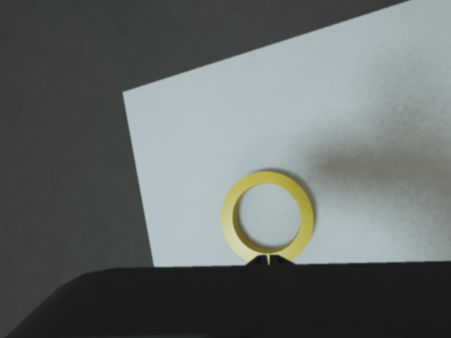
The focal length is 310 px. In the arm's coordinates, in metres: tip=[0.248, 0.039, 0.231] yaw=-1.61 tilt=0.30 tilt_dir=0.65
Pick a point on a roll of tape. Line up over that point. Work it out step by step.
Roll of tape: pixel (234, 228)
Where the gripper would land: (290, 211)
Offset right in the image ≈ -0.062 m
Offset up in the image ≈ -0.016 m
Image right, in the arm's axes = (cos(yaw), sin(yaw)) = (cos(-1.61), sin(-1.61)) = (-0.039, -0.999)
Image up, in the arm's axes = (-sin(yaw), cos(yaw)) = (0.999, -0.039)
Move = offset right × image right + offset up × image up = -0.062 × (-0.039, -0.999) + (-0.016) × (0.999, -0.039) = (-0.014, 0.063) m
New position = tip + move = (0.248, 0.039) + (-0.014, 0.063) = (0.234, 0.102) m
Distance to move = √((-0.014)² + 0.063²) = 0.065 m
Lined up already (within 0.02 m)? 0.065 ≥ 0.02, so no
